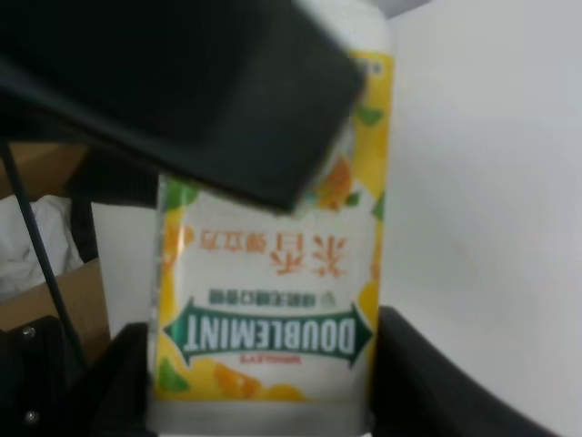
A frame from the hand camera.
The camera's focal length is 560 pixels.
From this vantage point, how far off is pixel (351, 248)?
1: 10.5 cm 2: 5.9 cm
1

From the camera, how far is pixel (274, 395)?
1: 10.2 cm 2: 5.0 cm
1

Compute the depth difference, pixel (420, 249) minus pixel (219, 307).
1: 32.7 cm 2: 63.8 cm
1

Work out how far pixel (279, 384) is from the camera's viewpoint.
1: 7.1 cm 2: 10.2 cm
2

